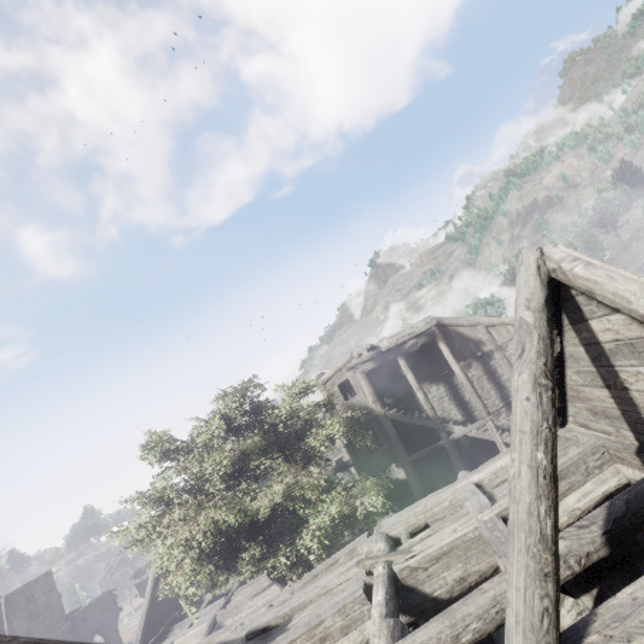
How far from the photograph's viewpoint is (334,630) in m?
7.78

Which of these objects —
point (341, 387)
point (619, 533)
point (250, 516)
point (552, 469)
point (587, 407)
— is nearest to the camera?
point (552, 469)

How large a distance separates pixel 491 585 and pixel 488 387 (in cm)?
2054

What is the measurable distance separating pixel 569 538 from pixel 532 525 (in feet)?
5.82

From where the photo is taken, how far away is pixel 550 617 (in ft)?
12.4

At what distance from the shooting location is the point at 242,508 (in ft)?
56.9

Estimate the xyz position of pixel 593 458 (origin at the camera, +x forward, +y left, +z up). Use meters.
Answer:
(7.41, -4.62, -2.30)

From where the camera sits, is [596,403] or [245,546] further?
[245,546]

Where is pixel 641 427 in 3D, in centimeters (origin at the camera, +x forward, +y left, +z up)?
(598, -446, -146)

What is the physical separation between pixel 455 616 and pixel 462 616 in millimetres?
86

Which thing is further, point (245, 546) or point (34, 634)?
point (34, 634)

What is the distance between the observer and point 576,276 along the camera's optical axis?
16.7 feet

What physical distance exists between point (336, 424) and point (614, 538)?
1333 cm

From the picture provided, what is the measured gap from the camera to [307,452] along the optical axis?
20.0 m

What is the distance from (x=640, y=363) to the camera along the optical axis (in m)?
5.09

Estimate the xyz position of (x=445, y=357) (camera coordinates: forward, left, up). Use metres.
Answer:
(23.37, -6.58, -1.82)

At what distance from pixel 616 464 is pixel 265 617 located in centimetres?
748

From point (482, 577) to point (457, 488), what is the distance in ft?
7.64

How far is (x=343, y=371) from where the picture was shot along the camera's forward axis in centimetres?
2440

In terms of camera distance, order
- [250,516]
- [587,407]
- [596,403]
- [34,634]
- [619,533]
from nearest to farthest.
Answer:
[619,533] < [596,403] < [587,407] < [250,516] < [34,634]

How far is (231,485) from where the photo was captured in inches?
766

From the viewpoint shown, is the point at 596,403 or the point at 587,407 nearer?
the point at 596,403

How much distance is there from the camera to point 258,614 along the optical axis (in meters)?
10.4
